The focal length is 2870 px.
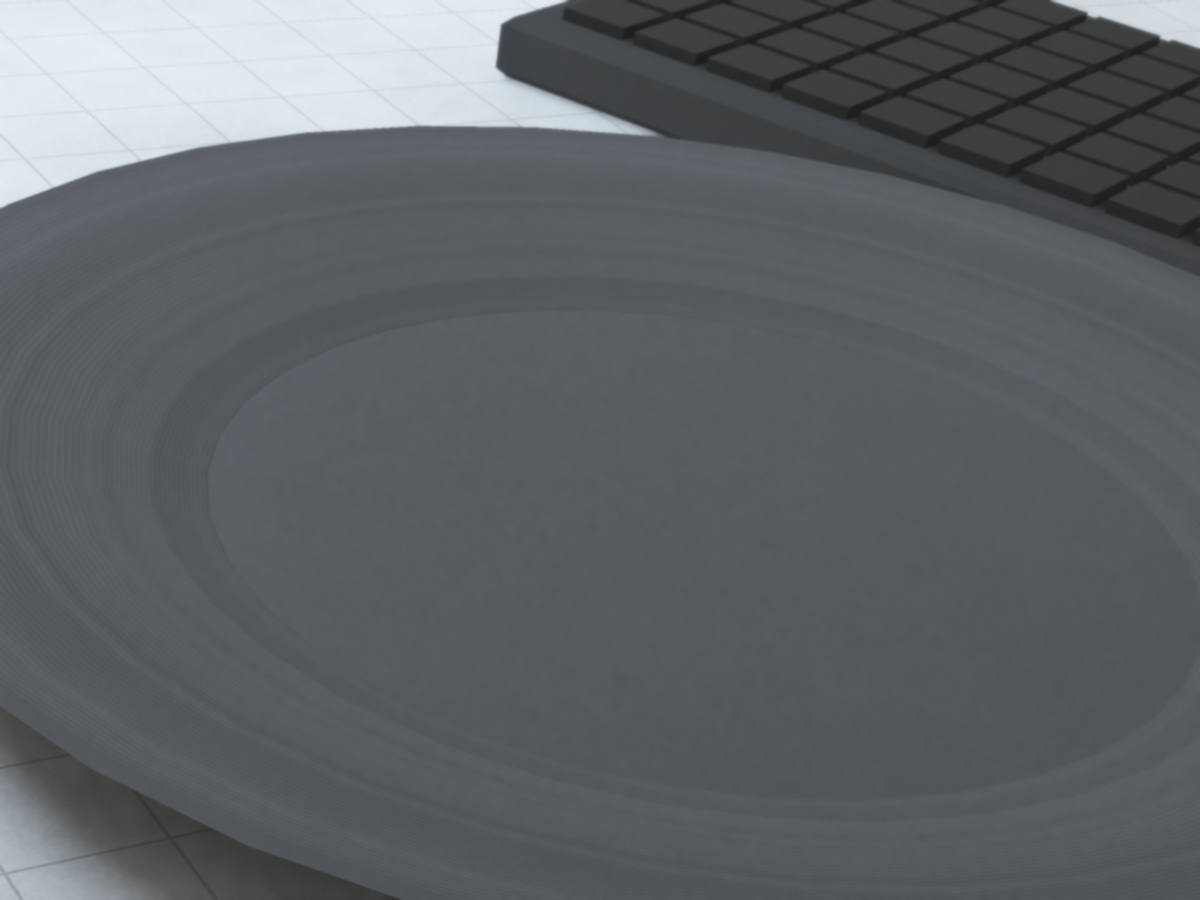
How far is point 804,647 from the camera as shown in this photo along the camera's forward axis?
0.41m

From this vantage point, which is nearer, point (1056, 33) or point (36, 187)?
point (36, 187)

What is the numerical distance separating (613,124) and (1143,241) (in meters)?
0.12

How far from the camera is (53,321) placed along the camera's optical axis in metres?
0.46

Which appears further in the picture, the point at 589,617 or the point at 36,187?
the point at 36,187

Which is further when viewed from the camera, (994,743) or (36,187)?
(36,187)

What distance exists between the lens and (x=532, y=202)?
0.53 meters

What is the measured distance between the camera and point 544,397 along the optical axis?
477mm

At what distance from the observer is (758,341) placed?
0.51m

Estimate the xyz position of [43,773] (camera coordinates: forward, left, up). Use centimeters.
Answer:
(36.7, 7.1, -4.1)

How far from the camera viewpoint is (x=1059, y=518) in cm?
46.3

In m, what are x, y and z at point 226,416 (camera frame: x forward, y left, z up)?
(0.454, 0.059, 0.005)

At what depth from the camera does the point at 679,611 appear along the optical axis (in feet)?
1.37

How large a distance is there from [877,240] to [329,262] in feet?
0.35

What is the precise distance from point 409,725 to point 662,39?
270 millimetres

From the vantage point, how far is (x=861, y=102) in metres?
0.59

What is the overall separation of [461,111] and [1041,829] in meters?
0.28

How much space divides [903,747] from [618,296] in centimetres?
14.6

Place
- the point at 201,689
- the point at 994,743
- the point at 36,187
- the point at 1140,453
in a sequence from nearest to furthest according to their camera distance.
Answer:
the point at 201,689
the point at 994,743
the point at 1140,453
the point at 36,187

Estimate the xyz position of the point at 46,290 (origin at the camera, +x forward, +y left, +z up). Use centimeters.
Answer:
(46.5, 9.0, 2.6)

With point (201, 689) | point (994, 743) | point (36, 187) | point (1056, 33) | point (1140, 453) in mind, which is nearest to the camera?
point (201, 689)

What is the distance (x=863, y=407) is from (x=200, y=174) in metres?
0.13

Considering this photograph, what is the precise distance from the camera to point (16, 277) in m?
0.47
